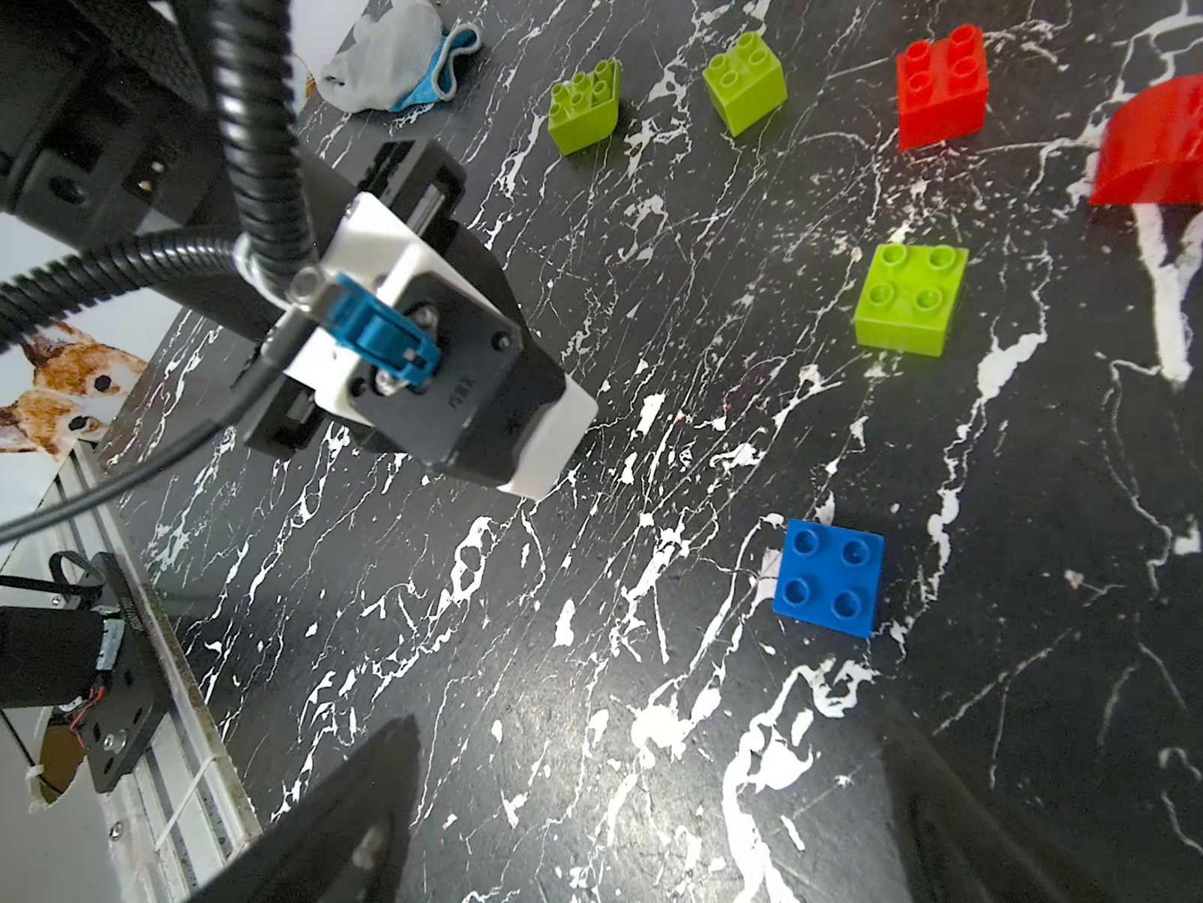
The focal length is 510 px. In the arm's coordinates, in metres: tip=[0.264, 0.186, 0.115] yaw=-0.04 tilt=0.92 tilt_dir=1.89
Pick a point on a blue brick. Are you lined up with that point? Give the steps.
Blue brick: at (829, 578)
Spot straight below the gripper: (776, 713)
Gap right in the image ≈ 0.025 m
Gap up in the image ≈ 0.040 m
Image right, in the arm's axes = (cos(yaw), sin(yaw)) = (cos(-0.04), sin(-0.04)) = (0.999, -0.040)
Image up, in the arm's axes = (-sin(yaw), cos(yaw)) = (0.040, 0.999)
Move = gap right × image right + gap up × image up = 0.025 × (0.999, -0.040) + 0.040 × (0.040, 0.999) = (0.027, 0.039) m
Target = tip + move = (0.264, 0.186) + (0.027, 0.039) = (0.291, 0.225) m
Distance to move = √(0.027² + 0.039²) = 0.047 m
Lined up (within 0.02 m)? 0.047 ≥ 0.02, so no
